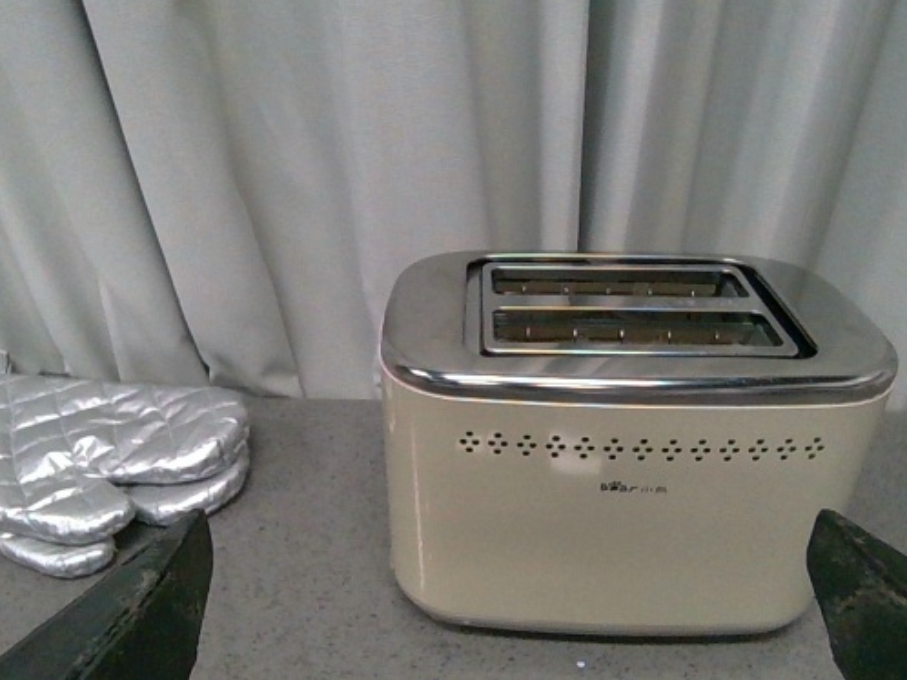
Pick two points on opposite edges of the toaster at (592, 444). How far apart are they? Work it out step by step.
Real size: about 22.9 cm
Endpoints: (385, 441), (868, 448)
Size in pixels = sqrt((868 - 385)^2 + (448 - 441)^2) = 483 px
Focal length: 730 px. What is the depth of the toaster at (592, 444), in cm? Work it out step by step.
Depth = focal length * real size / size in pixels = 730 * 22.9 / 483 = 34.6 cm
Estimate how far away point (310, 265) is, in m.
0.59
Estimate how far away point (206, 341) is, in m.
0.60
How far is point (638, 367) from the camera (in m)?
0.32
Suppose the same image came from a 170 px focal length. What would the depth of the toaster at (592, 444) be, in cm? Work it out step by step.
Depth = focal length * real size / size in pixels = 170 * 22.9 / 483 = 8.1 cm
